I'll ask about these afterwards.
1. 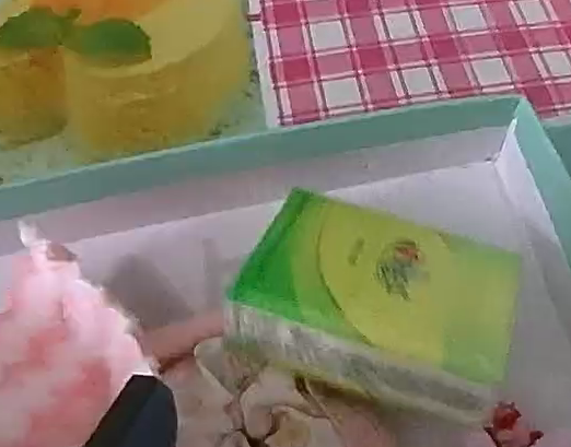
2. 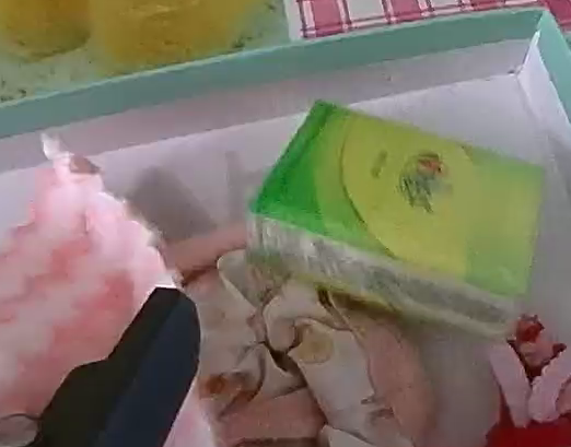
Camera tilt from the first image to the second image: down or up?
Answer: Down.
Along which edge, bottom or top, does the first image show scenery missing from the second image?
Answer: Top.
